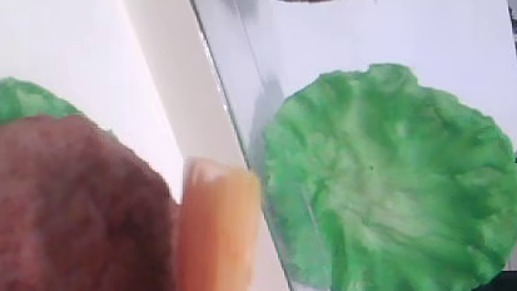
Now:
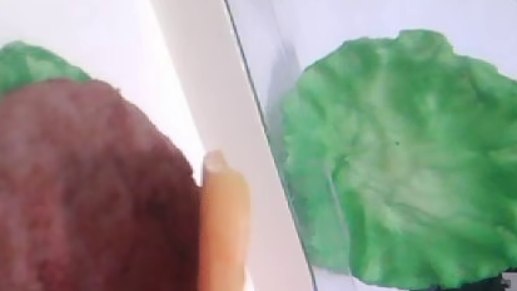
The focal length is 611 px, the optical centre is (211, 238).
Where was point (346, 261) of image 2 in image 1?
[328, 279]
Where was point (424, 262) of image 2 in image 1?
[402, 280]
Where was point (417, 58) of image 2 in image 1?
[386, 89]
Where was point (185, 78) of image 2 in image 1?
[170, 108]
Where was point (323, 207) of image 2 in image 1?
[304, 227]
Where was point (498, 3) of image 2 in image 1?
[488, 34]
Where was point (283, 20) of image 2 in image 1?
[267, 54]
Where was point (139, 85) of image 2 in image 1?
[126, 115]
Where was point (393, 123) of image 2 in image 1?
[367, 149]
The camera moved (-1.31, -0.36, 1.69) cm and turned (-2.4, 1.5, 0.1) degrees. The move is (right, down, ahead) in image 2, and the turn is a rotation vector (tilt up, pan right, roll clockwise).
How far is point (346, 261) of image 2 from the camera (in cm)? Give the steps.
In image 1: (328, 279)
Lens distortion: small
Corrected for the turn = (328, 279) rotated by (2.4, -1.5, -0.1) degrees = (311, 253)
Disparity in x = 311 - 346 = -35 px
Pixels from centre = 311 - 211 = 100 px
Depth = (focal length * move right - pixels from centre * move ahead) / disparity = (611 * (-1.31) - 100 * 1.69) / (-35) = (-800.41 - 169) / (-35) = -969.41 / (-35) = 27.7 cm
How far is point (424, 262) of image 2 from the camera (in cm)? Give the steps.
In image 1: (402, 280)
Lens distortion: small
Corrected for the turn = (402, 280) rotated by (2.4, -1.5, -0.1) degrees = (384, 254)
Disparity in x = 384 - 424 = -40 px
Pixels from centre = 384 - 211 = 173 px
Depth = (focal length * move right - pixels from centre * move ahead) / disparity = (611 * (-1.31) - 173 * 1.69) / (-40) = (-800.41 - 292.37) / (-40) = -1092.78 / (-40) = 27.3 cm
